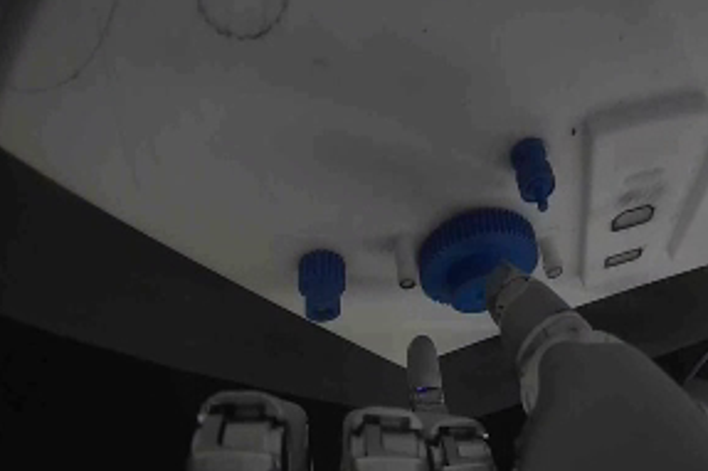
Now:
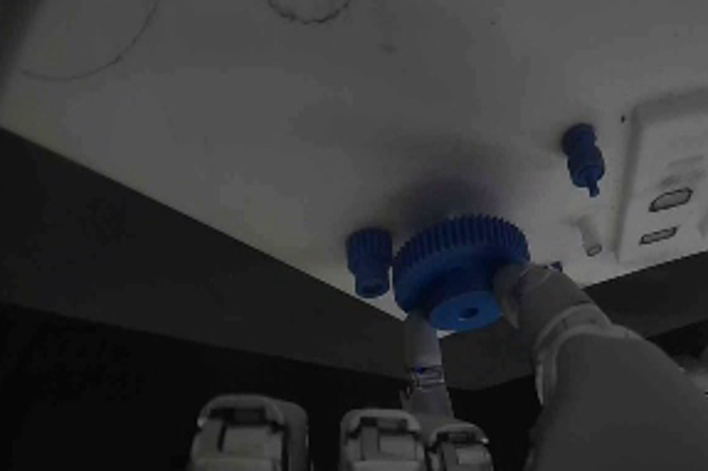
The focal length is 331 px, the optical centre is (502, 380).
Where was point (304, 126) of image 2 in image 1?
[249, 144]
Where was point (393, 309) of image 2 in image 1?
[349, 334]
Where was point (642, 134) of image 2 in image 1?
[595, 147]
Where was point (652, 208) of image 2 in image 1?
[614, 227]
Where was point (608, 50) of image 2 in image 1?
[550, 57]
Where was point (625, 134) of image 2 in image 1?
[577, 148]
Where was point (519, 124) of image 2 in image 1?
[464, 139]
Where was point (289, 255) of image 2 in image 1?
[244, 277]
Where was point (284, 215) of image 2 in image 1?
[236, 235]
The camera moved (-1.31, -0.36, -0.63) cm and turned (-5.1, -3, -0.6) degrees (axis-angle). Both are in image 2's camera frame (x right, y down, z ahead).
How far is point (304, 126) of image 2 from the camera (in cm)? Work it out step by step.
Match in image 1: (249, 144)
Lens distortion: too large to triangulate
Depth ~ 7.7 cm
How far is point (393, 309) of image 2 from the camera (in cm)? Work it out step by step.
Match in image 1: (349, 334)
Lens distortion: too large to triangulate
Depth ~ 21.8 cm
